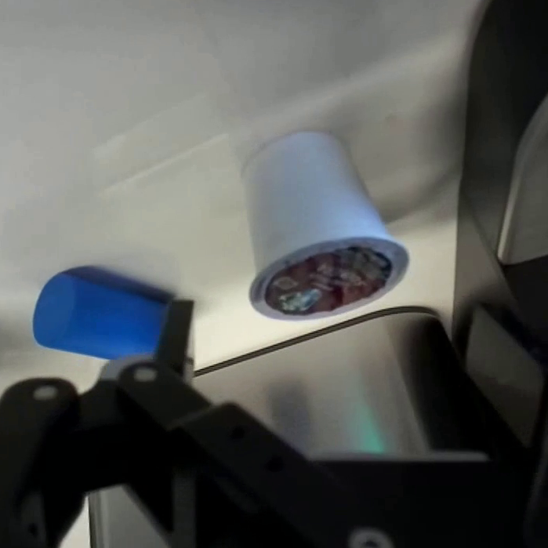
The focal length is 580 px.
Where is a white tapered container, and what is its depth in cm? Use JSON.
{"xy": [309, 195], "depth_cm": 16.2}
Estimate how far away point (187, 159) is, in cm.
18.0
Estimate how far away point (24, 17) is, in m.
0.129
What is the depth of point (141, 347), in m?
0.242
